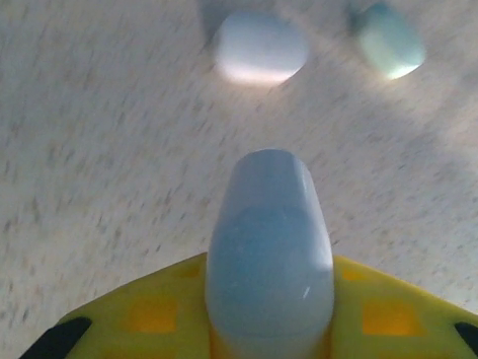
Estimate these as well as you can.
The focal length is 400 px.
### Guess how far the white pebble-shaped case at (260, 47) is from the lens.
Around 23.4 cm.

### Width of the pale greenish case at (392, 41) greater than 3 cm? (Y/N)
Y

